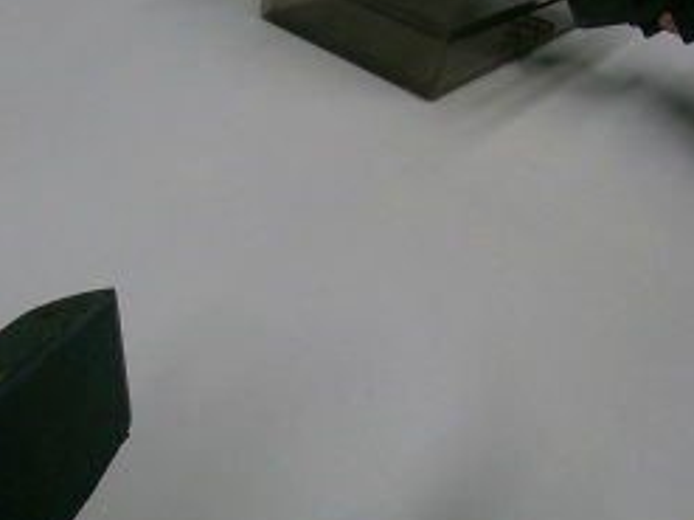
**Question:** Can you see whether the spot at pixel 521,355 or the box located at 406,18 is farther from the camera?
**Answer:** Farther: the box located at 406,18

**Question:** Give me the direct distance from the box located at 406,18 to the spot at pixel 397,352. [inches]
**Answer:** roughly 8.0 inches

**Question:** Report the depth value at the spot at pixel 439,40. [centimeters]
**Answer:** 31.9 centimeters from the camera.

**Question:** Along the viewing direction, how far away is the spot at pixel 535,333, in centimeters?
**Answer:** Maybe 21.8 centimeters.

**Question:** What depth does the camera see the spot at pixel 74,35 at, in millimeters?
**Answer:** The camera is 330 millimeters from the spot at pixel 74,35.

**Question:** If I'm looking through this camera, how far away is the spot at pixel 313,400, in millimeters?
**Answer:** Approximately 184 millimeters.

